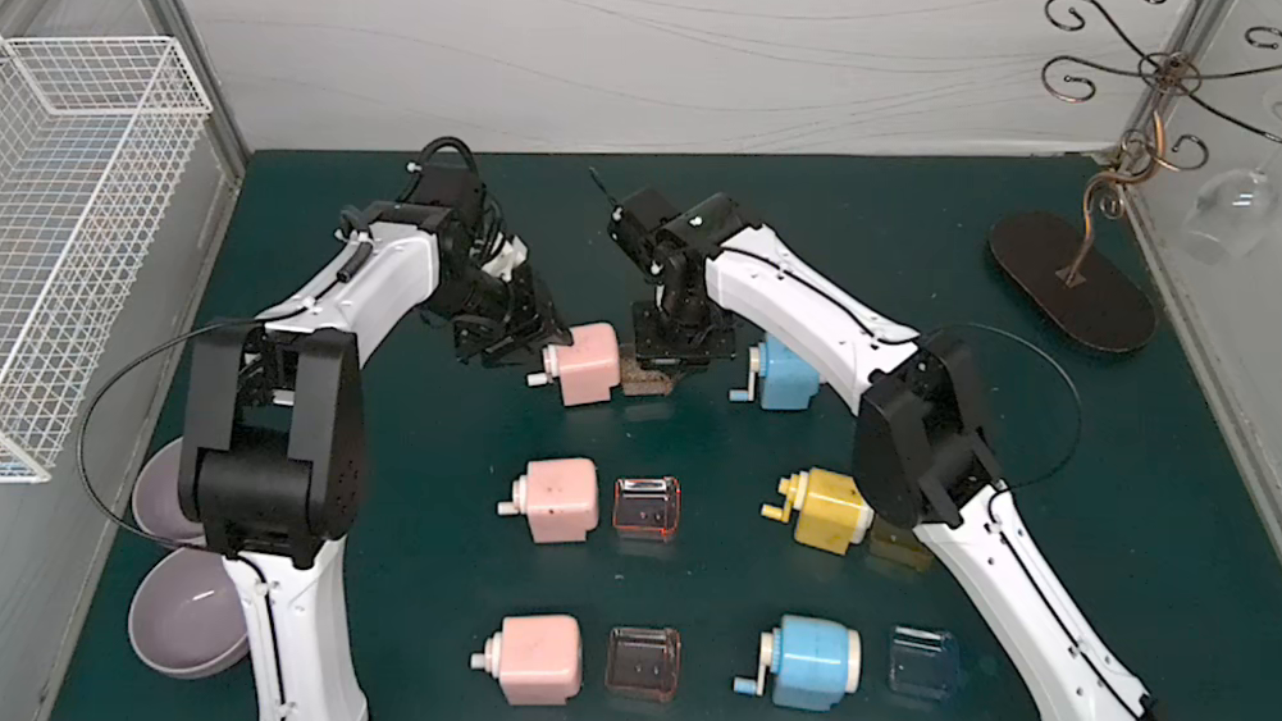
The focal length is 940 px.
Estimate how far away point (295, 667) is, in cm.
59.8
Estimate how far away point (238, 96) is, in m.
1.18
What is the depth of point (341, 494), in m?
0.56
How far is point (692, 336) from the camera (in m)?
0.87
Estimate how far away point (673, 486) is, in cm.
91.6
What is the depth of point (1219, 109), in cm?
83.9
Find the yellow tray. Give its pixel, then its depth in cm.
(890, 542), 90.4 cm
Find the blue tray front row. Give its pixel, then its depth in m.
(921, 662), 0.838 m
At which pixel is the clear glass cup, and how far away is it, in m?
(1227, 211), 0.895 m
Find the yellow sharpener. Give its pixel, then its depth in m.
(829, 510), 0.851 m
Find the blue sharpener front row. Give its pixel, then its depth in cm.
(808, 662), 75.9 cm
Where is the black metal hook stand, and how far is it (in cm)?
(1091, 293), 107.7 cm
